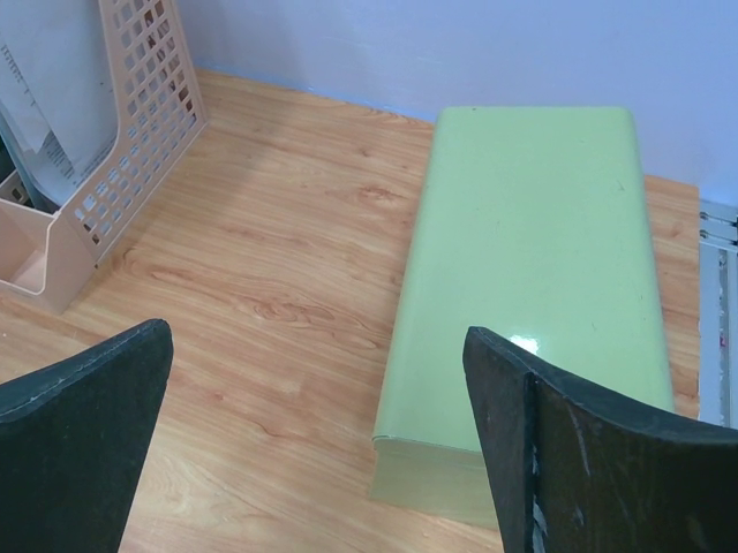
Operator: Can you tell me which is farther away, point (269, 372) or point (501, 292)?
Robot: Point (269, 372).
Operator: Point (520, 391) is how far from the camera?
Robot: 104 mm.
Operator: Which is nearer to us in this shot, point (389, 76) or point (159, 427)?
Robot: Point (159, 427).
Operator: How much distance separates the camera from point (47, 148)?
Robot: 448 mm.
